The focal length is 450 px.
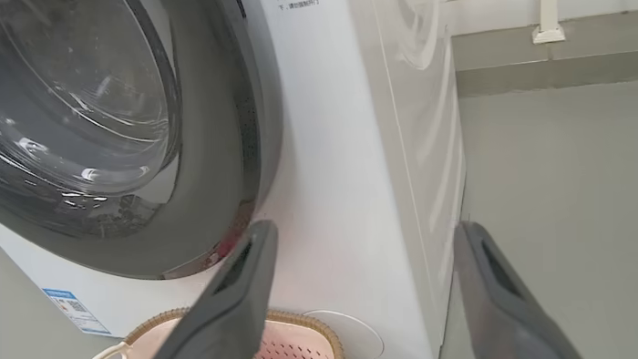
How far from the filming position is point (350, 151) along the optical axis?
1.173 feet

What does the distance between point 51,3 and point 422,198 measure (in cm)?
39.4

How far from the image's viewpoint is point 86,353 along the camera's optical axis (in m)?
0.756

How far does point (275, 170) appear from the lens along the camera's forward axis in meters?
0.381

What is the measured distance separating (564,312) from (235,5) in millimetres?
530

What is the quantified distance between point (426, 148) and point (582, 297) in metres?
0.297

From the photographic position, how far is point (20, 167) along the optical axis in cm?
50.5

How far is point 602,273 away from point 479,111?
0.506 meters

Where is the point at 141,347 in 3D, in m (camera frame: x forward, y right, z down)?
(0.553, -0.210, 0.199)

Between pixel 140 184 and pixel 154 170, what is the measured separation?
0.117 ft

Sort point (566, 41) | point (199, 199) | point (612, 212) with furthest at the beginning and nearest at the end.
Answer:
1. point (566, 41)
2. point (612, 212)
3. point (199, 199)

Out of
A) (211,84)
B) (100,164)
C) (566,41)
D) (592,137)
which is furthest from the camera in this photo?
(566,41)

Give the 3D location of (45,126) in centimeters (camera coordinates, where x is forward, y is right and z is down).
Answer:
(52.2, -31.0, -6.1)

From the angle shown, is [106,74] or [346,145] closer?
[346,145]

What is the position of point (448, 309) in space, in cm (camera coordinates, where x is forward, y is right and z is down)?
(60.2, 17.5, 17.5)

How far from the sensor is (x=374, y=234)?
1.329 feet

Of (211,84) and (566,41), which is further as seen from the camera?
(566,41)

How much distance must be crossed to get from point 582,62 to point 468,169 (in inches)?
15.13

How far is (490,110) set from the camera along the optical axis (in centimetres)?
98.7

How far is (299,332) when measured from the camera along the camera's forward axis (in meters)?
0.502

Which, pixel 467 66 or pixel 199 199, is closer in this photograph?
pixel 199 199

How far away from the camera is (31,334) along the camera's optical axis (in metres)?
0.835

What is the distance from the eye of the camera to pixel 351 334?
515 mm
